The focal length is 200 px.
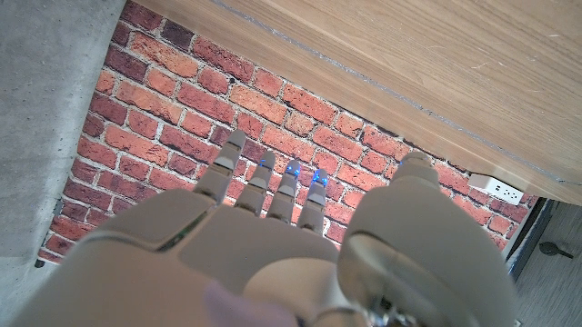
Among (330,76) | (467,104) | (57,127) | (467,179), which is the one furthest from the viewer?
(467,179)

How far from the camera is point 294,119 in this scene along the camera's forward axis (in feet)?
2.16

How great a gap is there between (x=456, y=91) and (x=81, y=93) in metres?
0.92

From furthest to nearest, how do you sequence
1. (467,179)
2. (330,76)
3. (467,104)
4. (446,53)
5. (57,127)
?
(467,179) > (57,127) > (330,76) > (467,104) > (446,53)

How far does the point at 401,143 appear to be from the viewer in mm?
696

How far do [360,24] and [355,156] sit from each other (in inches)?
18.32

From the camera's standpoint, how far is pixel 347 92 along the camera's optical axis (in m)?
0.51

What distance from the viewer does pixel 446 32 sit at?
216mm

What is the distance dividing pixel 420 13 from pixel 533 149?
0.37 metres

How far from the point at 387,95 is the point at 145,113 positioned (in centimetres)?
69.2

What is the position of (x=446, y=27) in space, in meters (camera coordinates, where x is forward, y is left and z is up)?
(0.211, -0.159, 0.138)

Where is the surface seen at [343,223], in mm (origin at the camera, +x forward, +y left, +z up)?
(731, -176, -178)

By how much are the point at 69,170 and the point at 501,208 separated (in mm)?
1522

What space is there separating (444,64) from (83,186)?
0.98 m

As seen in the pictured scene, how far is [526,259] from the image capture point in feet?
3.82

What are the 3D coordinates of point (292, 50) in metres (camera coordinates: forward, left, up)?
(0.423, 0.005, 0.233)

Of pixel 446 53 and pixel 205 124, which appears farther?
pixel 205 124

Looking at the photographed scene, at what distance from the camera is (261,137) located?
66.2 centimetres

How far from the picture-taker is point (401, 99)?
416 mm

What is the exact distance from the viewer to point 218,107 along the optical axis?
0.64 metres

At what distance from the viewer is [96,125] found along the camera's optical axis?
0.63m

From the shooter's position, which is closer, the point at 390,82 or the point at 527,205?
the point at 390,82

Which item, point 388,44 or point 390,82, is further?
point 390,82
